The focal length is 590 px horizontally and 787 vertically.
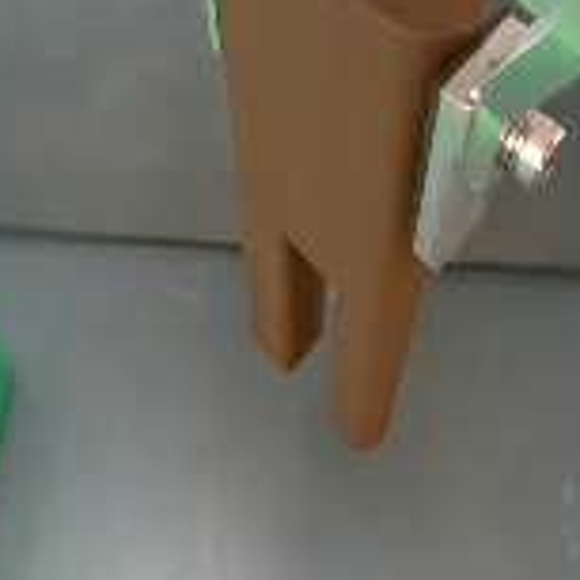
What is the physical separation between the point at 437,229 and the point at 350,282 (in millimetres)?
41

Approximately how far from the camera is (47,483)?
0.329 metres

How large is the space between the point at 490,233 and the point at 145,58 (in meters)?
0.233

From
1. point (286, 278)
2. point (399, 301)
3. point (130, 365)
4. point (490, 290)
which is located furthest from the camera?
point (490, 290)

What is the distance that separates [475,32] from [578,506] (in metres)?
0.286

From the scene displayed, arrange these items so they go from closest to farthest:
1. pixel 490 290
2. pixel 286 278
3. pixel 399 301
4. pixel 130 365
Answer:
pixel 399 301 < pixel 286 278 < pixel 130 365 < pixel 490 290

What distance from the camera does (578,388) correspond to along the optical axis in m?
0.355

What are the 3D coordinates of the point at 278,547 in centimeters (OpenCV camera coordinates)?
(-0.6, 10.1, 31.7)

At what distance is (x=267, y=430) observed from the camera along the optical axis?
0.343 meters

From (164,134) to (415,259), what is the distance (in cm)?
25.7

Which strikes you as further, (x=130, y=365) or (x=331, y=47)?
(x=130, y=365)

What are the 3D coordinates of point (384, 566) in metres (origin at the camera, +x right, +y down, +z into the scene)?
(0.049, 0.107, 0.313)

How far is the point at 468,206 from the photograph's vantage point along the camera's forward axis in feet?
0.400

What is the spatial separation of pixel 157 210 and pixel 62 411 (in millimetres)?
107

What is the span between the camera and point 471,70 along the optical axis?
10.1cm

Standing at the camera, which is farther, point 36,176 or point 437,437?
point 36,176

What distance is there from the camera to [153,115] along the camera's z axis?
367 millimetres

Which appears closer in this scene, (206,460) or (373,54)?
(373,54)

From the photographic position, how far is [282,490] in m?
0.329

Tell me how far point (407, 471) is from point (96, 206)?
227mm

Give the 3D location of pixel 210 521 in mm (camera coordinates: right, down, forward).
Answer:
(-42, 92, 322)

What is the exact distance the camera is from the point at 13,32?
35.9 cm

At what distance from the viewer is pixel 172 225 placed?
382 mm
